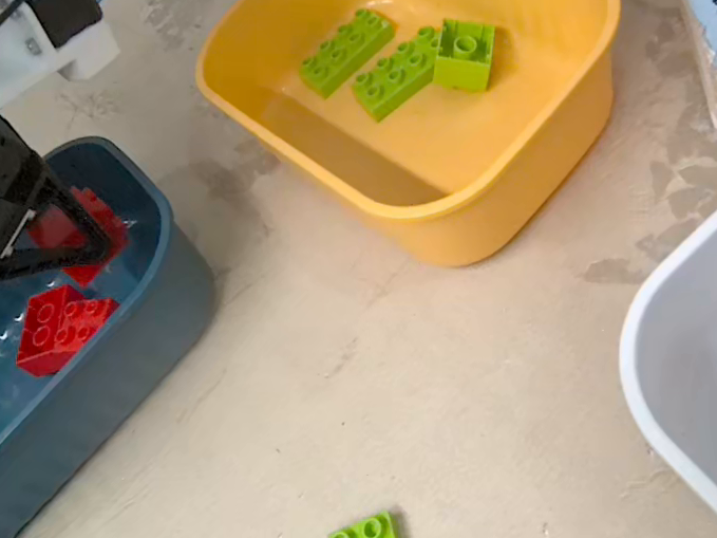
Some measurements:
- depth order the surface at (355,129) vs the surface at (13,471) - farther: The surface at (355,129).
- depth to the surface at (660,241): 346 mm.
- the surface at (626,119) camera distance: 390 mm.
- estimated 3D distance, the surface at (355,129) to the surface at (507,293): 165 mm.
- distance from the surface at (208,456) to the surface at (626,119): 287 mm.
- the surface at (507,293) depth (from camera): 367 mm.
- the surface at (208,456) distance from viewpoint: 391 mm.
